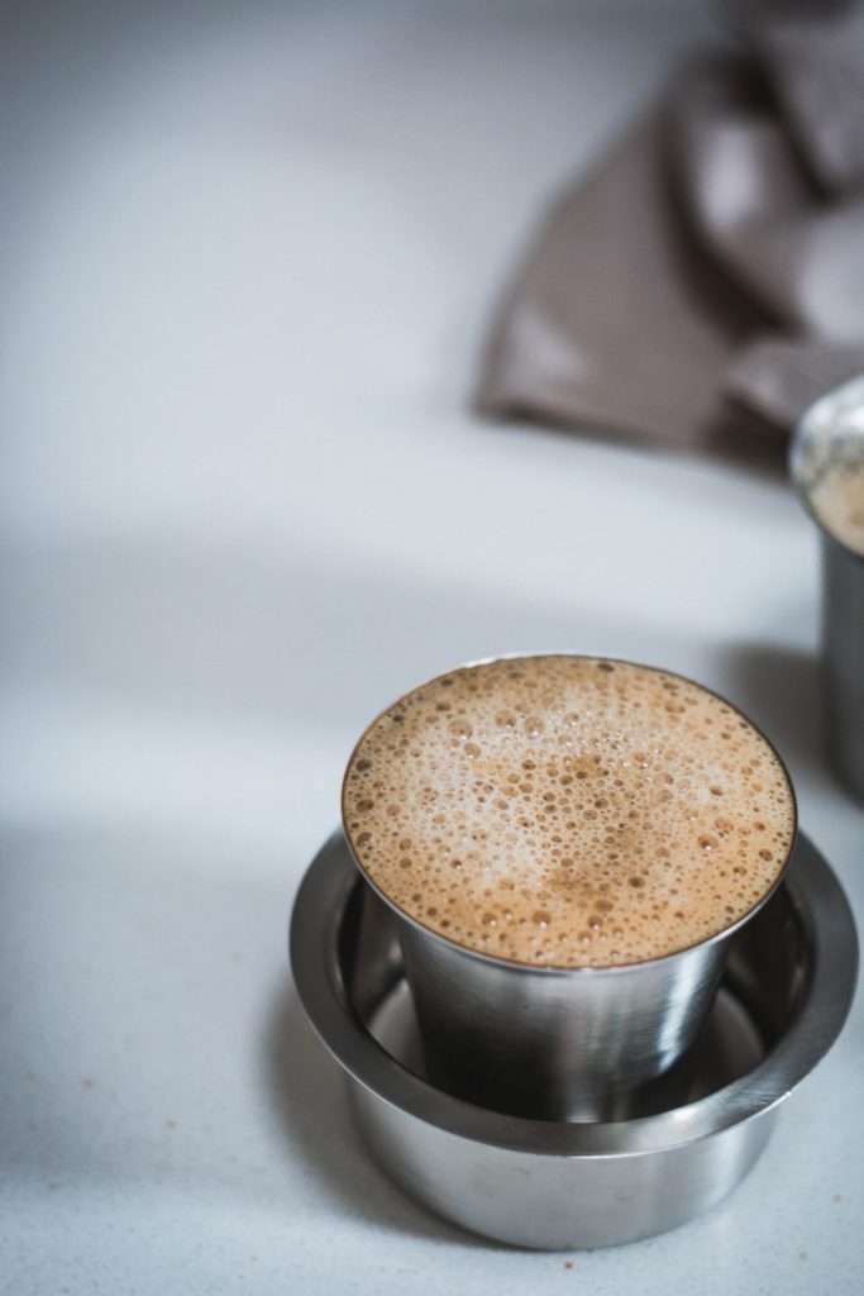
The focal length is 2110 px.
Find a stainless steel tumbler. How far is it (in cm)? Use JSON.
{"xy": [554, 1021], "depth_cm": 34.7}
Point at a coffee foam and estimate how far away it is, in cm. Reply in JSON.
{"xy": [568, 811], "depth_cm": 36.1}
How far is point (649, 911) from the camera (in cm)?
34.3
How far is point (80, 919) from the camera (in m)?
0.446
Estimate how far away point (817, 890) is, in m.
0.387
